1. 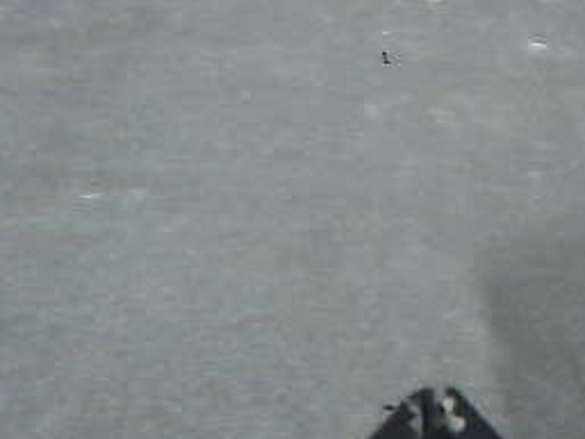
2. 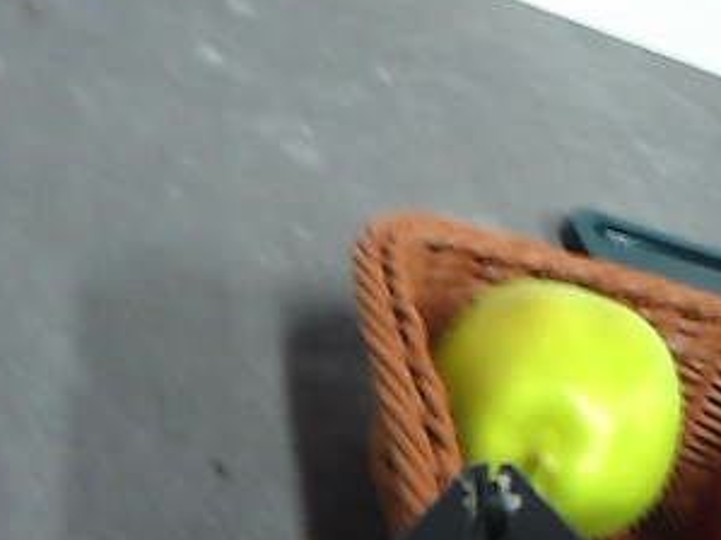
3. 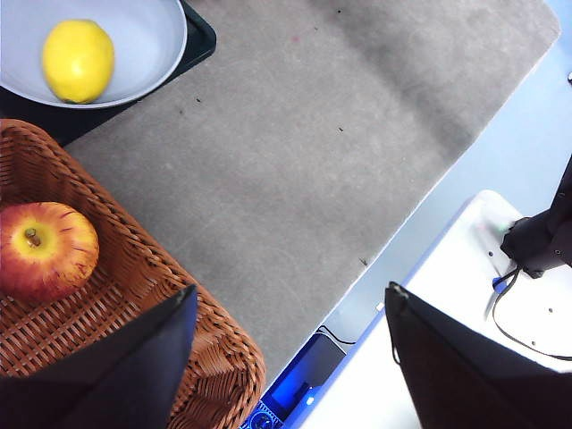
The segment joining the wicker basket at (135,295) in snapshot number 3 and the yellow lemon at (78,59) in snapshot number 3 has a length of 8.4 in.
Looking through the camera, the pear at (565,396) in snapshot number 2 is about 10.3 in away.
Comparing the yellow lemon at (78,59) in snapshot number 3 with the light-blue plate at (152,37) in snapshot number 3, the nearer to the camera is the yellow lemon.
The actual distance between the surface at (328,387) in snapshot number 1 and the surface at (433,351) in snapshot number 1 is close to 1.4 in.
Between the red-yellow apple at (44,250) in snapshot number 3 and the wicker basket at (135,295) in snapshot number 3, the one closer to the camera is the red-yellow apple.
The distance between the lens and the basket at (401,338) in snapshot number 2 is 10.9 in.
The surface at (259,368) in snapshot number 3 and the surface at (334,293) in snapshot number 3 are 5.2 in apart.
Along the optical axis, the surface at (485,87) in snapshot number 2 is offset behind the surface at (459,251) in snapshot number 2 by 11.8 in.
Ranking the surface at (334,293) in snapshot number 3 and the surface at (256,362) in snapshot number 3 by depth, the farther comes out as the surface at (334,293) in snapshot number 3.
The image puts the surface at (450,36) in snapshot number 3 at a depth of 24.1 in.
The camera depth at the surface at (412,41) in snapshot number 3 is 22.9 in.
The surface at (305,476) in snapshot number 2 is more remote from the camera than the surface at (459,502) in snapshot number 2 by 7.8 in.
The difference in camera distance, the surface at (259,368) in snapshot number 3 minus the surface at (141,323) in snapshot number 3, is 8.0 in.
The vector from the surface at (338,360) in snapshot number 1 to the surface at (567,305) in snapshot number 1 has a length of 3.1 in.
